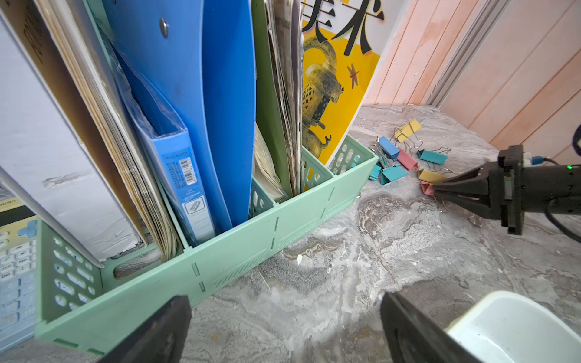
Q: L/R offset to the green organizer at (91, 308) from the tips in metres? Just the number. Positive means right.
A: -0.114
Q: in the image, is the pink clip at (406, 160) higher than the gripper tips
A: yes
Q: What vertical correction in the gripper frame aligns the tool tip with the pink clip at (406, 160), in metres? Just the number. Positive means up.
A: -0.054
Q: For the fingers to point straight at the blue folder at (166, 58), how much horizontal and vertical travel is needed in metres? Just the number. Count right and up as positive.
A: -0.065, +0.096
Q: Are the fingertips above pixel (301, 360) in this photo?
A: yes
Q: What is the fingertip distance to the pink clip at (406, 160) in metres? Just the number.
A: 0.407
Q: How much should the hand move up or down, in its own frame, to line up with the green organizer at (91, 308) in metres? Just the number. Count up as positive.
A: -0.026
